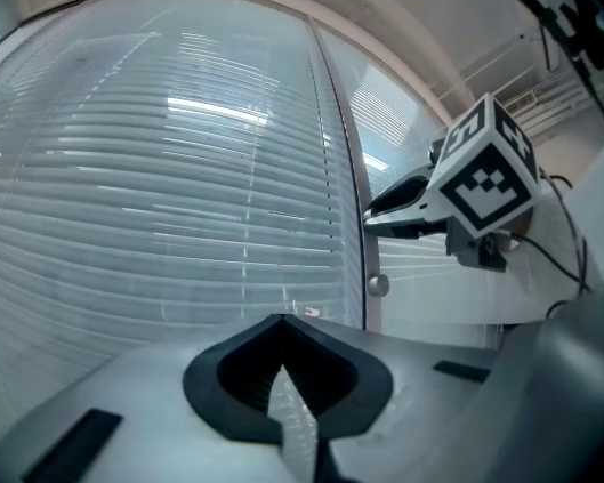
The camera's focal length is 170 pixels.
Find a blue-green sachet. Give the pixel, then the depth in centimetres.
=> not in this picture
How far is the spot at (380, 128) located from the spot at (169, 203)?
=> 50.8 cm
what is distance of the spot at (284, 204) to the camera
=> 21.6 cm
